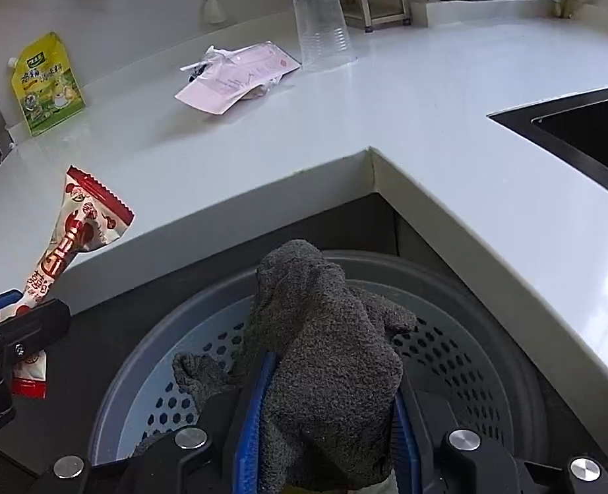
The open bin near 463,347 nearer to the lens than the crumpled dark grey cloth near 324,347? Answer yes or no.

No.

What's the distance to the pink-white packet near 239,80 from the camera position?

36.6 cm.

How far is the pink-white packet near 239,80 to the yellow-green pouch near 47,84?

51.6 cm.

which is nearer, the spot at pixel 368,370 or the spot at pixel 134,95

The spot at pixel 368,370.

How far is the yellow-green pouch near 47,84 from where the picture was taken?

61.4 cm.

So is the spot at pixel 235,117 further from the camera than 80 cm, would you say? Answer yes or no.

No.

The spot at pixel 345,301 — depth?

11.7 cm.

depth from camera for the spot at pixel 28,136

64.8 cm.

